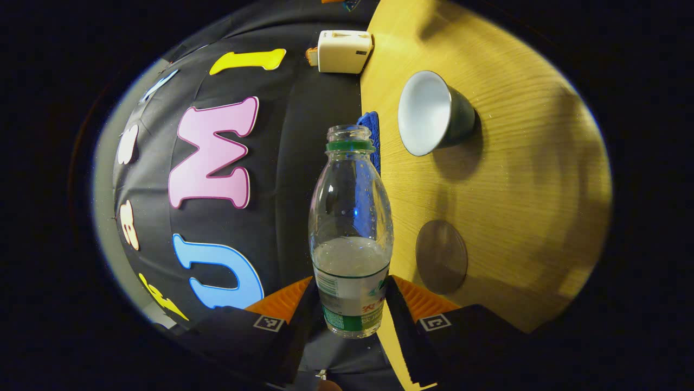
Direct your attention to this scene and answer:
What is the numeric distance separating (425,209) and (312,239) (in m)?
0.132

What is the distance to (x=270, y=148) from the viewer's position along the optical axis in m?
0.413

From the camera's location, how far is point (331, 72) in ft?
1.474

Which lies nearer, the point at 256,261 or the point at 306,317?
the point at 306,317

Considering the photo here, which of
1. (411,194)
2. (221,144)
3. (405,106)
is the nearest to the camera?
(405,106)

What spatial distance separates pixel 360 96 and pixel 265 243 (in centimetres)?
59.2

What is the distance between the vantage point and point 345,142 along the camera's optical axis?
0.319 feet

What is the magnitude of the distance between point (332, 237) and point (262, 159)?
0.403 meters

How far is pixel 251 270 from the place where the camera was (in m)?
0.395

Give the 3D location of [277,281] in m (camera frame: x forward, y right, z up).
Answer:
(0.433, -0.217, -0.276)

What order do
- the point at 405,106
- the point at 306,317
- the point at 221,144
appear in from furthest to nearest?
the point at 221,144
the point at 405,106
the point at 306,317

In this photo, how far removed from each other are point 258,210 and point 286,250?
14.3 centimetres

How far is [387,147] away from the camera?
0.312 meters

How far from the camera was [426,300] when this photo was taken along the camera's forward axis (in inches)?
3.62

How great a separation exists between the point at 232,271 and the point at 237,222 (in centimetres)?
17.1

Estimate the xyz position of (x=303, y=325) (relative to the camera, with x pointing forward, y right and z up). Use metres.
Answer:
(0.077, -0.029, -0.088)

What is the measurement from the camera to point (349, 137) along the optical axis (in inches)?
3.89

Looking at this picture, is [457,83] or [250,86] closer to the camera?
[457,83]

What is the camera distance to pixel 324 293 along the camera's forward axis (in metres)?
0.111

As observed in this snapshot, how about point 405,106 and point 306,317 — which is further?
point 405,106

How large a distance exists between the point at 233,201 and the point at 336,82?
1.724 feet

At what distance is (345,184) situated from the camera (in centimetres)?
10.0

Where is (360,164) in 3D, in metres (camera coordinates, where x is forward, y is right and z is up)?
(0.102, 0.006, 0.023)
